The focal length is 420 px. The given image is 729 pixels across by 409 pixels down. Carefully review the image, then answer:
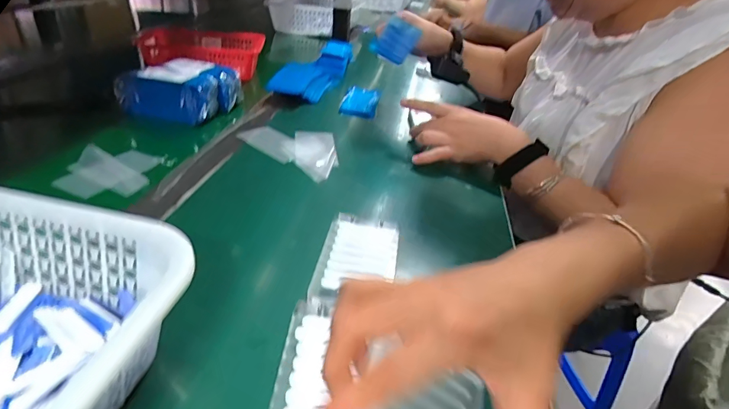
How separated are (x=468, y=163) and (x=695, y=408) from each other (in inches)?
14.32

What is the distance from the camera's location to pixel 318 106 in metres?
0.730

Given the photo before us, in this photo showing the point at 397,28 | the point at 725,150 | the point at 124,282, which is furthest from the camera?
the point at 397,28

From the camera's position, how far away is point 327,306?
1.070ft

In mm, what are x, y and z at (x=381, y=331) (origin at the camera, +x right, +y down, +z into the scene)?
(8, 59, 195)

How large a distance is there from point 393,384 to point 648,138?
0.460 m

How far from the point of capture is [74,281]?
0.938 ft

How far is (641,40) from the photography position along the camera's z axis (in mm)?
478

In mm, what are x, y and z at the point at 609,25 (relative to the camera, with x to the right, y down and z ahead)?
(303, -221, 517)

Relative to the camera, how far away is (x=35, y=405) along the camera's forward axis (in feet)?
0.678

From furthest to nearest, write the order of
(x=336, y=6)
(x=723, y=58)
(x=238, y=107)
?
1. (x=336, y=6)
2. (x=238, y=107)
3. (x=723, y=58)

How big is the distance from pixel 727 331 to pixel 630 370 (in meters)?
0.399

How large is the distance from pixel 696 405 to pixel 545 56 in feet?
1.625

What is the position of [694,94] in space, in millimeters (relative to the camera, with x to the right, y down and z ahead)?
(348, -116, 443)

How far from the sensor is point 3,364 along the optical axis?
22.5cm

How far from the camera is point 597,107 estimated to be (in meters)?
0.482

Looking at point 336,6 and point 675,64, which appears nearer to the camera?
point 675,64

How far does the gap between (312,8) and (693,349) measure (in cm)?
106.7

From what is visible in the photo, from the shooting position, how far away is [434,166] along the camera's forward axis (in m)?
0.551

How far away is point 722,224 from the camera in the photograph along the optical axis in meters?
0.299

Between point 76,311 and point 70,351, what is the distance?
3.8 centimetres

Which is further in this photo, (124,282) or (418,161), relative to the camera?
(418,161)
